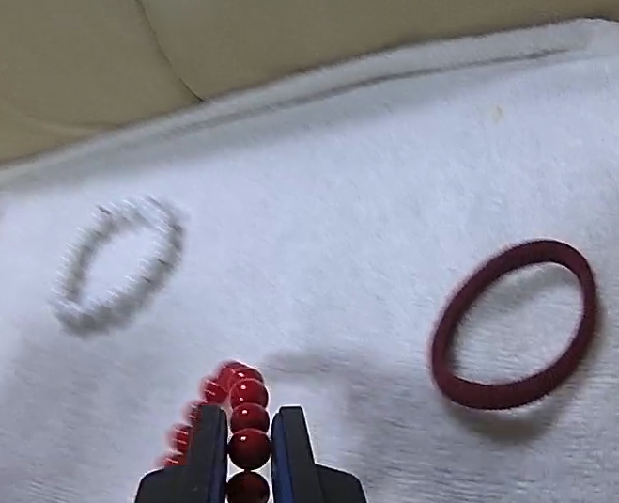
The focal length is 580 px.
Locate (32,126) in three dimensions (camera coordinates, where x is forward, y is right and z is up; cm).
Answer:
(33.1, -17.4, 8.1)

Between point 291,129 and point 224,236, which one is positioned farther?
point 291,129

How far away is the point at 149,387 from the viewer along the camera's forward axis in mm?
196

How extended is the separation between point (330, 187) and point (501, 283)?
0.268ft

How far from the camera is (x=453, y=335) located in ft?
0.545

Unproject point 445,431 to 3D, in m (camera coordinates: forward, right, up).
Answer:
(0.155, 0.039, -0.050)

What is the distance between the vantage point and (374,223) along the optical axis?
207 millimetres

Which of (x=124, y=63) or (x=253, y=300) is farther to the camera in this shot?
(x=124, y=63)

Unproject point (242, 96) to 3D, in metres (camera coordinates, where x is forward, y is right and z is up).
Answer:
(0.279, -0.032, 0.077)

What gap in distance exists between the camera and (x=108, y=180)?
0.295 meters

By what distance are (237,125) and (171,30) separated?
59 millimetres

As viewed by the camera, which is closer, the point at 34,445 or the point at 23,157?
the point at 34,445

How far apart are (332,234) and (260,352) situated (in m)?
0.051

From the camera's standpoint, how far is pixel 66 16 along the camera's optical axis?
0.928 feet

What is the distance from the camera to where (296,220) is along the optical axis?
0.729ft

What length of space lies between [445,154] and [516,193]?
0.035 metres

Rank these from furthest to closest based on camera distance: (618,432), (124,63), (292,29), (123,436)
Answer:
(124,63) > (292,29) > (123,436) > (618,432)

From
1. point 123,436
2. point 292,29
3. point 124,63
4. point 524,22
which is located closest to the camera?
point 123,436

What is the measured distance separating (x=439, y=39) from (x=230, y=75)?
0.338 feet

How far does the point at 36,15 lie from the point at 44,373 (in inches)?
8.24

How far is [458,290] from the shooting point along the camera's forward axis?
17.1cm

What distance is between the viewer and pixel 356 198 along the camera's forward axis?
0.218 metres

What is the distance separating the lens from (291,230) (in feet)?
0.721
